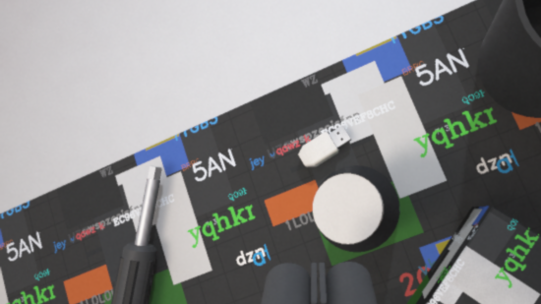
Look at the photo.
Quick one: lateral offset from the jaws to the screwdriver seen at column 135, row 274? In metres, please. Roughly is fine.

Close to 0.13 metres left.

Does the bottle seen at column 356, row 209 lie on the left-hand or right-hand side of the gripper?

For the bottle seen at column 356, row 209, it's right.

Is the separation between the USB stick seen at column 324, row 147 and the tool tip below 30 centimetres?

yes

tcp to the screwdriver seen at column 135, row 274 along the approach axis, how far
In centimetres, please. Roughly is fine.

15 centimetres forward.

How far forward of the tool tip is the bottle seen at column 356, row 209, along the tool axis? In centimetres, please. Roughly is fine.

Looks like 5 centimetres.

